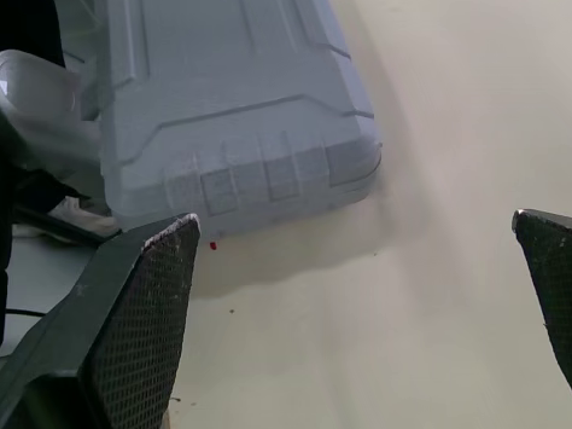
Prompt: Pixel [361, 388] and pixel [456, 122]: distance (centimetres)?
Response: ~13.4 centimetres.

Prompt: closest to cam between pixel [361, 388] and pixel [456, 122]?
Response: Pixel [361, 388].

Prompt: Between pixel [175, 0] and pixel [147, 88], how far is it (centimetres)?
Response: ~5.8 centimetres.

Prompt: 20 centimetres: is pixel [182, 305] farther than that from the camera? Reply YES or NO.
Response: NO.

Prompt: Which one is more distant from the lens: pixel [175, 0] or pixel [258, 338]?
Response: Pixel [175, 0].

